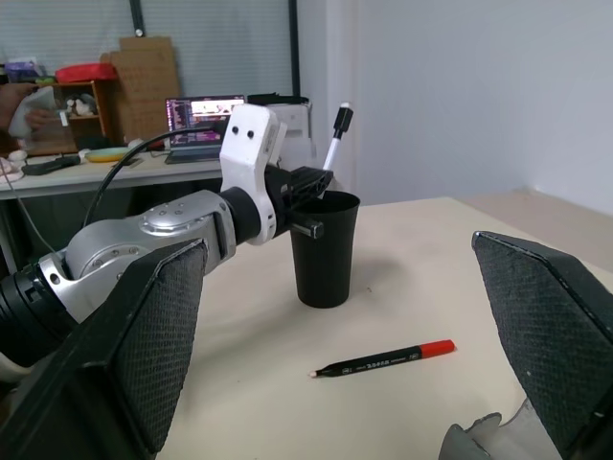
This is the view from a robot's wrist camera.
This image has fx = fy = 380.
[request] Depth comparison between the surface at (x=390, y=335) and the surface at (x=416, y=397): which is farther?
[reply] the surface at (x=390, y=335)
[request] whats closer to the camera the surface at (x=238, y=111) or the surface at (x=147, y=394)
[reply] the surface at (x=147, y=394)
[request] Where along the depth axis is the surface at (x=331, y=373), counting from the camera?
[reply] 318 mm
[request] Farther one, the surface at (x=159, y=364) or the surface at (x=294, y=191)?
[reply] the surface at (x=294, y=191)
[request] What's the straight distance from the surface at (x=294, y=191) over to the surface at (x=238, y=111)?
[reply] 83 mm
